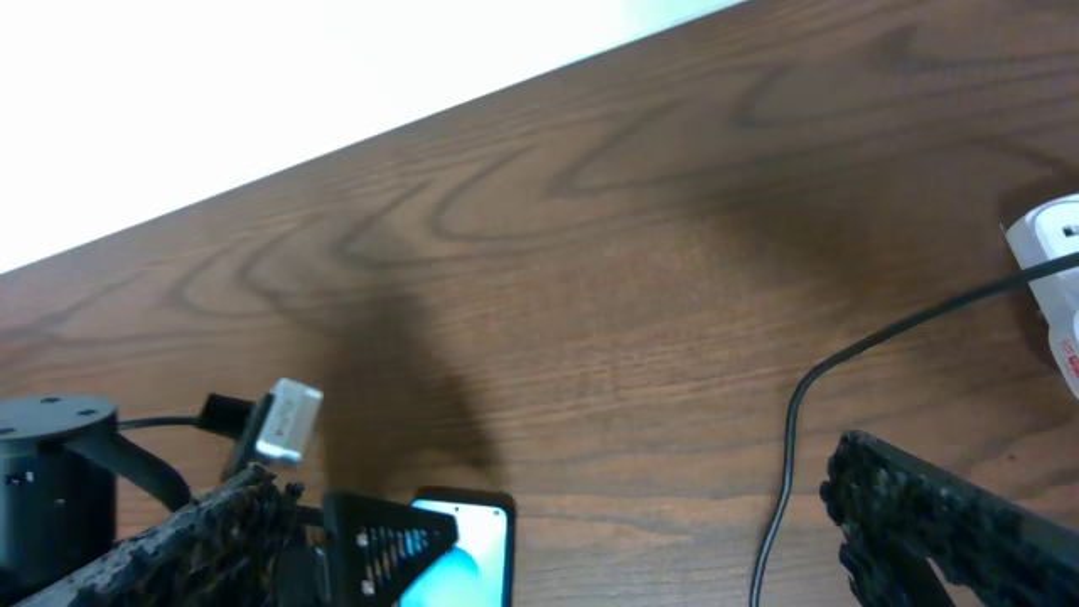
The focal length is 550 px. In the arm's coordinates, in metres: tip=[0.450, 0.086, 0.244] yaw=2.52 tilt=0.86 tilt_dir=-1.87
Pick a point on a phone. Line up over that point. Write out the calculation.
Phone: pixel (466, 580)
Spot straight below the gripper: (687, 510)
Offset right in the image ≈ -0.137 m
Offset up in the image ≈ -0.042 m
Image right, in the arm's axes = (cos(yaw), sin(yaw)) = (cos(2.52), sin(2.52)) = (-0.813, 0.582)
Image up, in the arm's axes = (-sin(yaw), cos(yaw)) = (-0.582, -0.813)
Move = offset right × image right + offset up × image up = -0.137 × (-0.813, 0.582) + (-0.042) × (-0.582, -0.813) = (0.136, -0.046) m
New position = tip + move = (0.450, 0.086) + (0.136, -0.046) = (0.586, 0.040) m
Distance to move = √(0.136² + (-0.046)²) = 0.144 m
Lined up already (within 0.02 m)? 0.144 ≥ 0.02, so no
